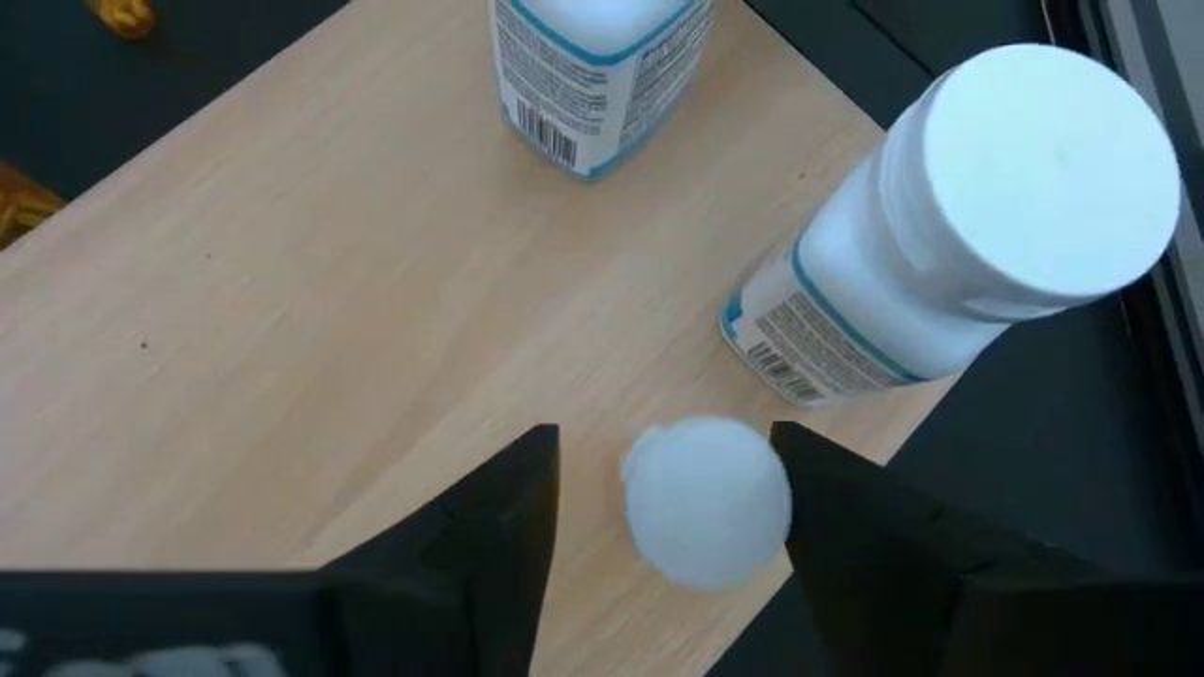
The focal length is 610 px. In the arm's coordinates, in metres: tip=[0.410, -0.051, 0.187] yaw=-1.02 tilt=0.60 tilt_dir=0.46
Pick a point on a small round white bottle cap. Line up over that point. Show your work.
Small round white bottle cap: at (706, 497)
Spot straight below the gripper: (663, 443)
Error right in the picture ≈ 0.003 m
Error up in the picture ≈ -0.009 m
Picture right, in the arm's axes = (cos(yaw), sin(yaw)) = (cos(-1.02), sin(-1.02)) = (0.523, -0.852)
Picture up, in the arm's axes = (-sin(yaw), cos(yaw)) = (0.852, 0.523)
Move = error right * picture right + error up * picture up = 0.003 * (0.523, -0.852) + (-0.009) * (0.852, 0.523) = (-0.006, -0.007) m
Target = tip + move = (0.410, -0.051) + (-0.006, -0.007) = (0.404, -0.058) m
Length of the move = sqrt((-0.006)^2 + (-0.007)^2) = 0.009 m
Lined up to begin with (within 0.02 m)? 0.009 < 0.02, so yes
